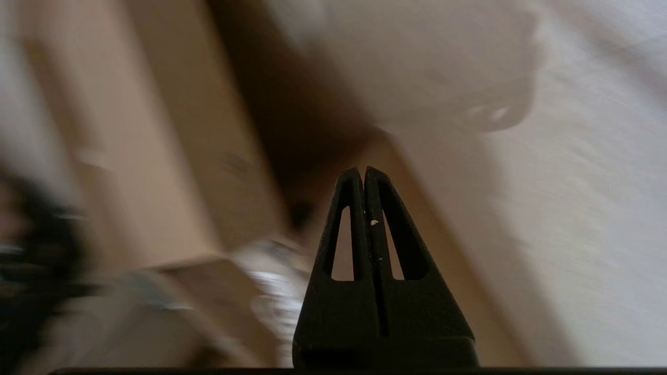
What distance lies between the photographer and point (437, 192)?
0.837 ft

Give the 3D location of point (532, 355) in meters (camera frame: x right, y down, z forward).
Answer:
(0.192, 0.163, 0.324)

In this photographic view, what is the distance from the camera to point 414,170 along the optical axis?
0.255 metres

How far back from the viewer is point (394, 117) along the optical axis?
0.239 metres

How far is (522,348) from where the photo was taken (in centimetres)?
32.1

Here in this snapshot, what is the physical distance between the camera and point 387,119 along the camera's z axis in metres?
0.242

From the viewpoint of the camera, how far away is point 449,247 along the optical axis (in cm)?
27.0

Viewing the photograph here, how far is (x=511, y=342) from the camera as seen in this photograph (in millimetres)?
319

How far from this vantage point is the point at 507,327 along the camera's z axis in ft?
1.017
